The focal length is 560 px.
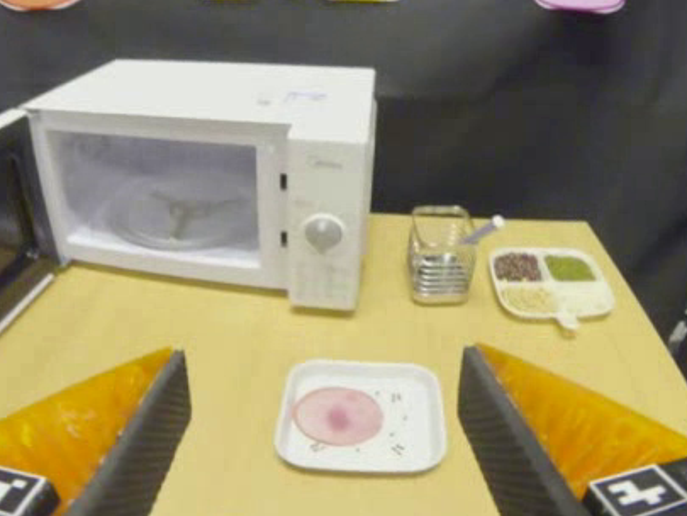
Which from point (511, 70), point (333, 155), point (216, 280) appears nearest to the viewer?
point (333, 155)

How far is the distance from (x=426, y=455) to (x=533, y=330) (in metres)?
0.247

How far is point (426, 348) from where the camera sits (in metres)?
0.605

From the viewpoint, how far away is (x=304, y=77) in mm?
743

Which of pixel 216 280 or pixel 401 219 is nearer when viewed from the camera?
pixel 216 280

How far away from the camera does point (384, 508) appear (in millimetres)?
421

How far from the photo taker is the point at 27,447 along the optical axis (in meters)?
0.093

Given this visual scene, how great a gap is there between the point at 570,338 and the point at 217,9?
2.678ft

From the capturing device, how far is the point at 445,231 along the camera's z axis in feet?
2.344

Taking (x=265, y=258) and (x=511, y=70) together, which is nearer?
(x=265, y=258)

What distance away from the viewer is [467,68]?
2.869ft

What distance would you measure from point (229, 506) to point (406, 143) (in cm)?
75.8

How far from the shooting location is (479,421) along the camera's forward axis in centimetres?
13.8

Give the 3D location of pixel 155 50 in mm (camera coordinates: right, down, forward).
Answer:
(-337, -408, 854)

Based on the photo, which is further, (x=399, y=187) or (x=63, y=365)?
(x=399, y=187)

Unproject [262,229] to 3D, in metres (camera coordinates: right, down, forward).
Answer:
(-0.093, -0.035, 0.620)

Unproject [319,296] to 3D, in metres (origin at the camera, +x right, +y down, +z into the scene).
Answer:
(-0.027, 0.052, 0.638)

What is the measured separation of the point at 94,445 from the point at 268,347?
0.503m

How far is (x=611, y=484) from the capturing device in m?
0.081

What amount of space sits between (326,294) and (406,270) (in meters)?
0.156

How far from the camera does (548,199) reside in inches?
39.77

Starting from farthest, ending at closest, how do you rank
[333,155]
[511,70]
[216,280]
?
[511,70]
[216,280]
[333,155]

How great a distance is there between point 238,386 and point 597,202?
81.6cm
